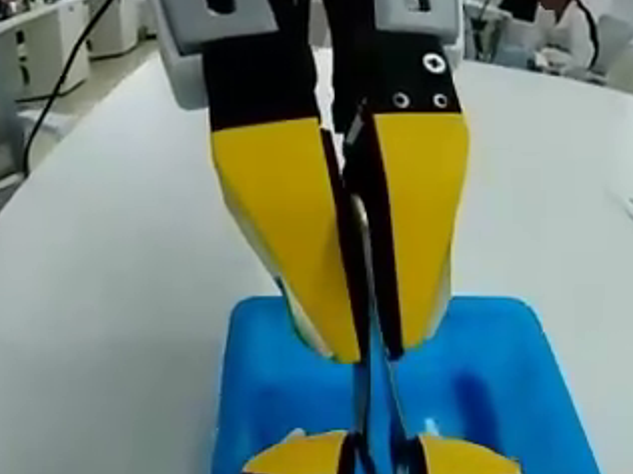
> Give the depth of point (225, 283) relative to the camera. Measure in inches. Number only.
9.6
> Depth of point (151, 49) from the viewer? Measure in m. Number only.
3.778
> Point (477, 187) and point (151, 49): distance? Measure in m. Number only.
4.325
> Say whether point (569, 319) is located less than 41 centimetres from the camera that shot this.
Yep
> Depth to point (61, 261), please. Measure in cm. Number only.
25.3
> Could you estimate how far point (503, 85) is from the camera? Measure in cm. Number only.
61.1
